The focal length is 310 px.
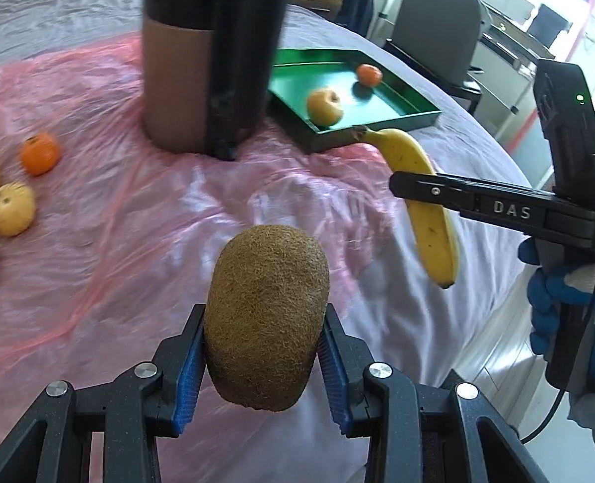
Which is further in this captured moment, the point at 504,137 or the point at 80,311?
the point at 504,137

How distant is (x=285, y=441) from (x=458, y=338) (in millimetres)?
195

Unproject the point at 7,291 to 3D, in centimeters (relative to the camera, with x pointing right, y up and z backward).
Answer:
(-24.0, -4.5, -16.7)

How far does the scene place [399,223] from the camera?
29.8cm

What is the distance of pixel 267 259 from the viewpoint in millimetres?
105

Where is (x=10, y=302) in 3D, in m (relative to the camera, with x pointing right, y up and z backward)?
(-0.228, -0.052, -0.160)

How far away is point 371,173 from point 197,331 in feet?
0.888

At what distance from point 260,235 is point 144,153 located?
0.250 metres

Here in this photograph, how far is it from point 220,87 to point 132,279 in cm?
18.1

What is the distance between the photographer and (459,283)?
292 mm

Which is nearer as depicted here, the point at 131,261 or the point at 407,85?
the point at 131,261

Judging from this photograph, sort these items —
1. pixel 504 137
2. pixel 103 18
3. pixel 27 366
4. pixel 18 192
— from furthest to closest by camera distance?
pixel 504 137 > pixel 103 18 > pixel 18 192 > pixel 27 366

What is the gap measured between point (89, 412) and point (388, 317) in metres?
0.245

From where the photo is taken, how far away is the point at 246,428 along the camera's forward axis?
6.88 inches

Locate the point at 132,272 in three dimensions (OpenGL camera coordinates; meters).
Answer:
(-0.125, -0.024, -0.207)

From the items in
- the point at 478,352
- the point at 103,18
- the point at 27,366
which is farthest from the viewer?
the point at 478,352

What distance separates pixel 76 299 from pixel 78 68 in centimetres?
35.6

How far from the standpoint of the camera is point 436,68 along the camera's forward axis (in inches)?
40.64

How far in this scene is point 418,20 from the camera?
0.964 m

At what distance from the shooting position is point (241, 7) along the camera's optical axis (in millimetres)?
149

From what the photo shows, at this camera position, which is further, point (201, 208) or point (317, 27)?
point (317, 27)

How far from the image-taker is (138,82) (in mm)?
335

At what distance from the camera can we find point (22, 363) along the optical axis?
140 millimetres
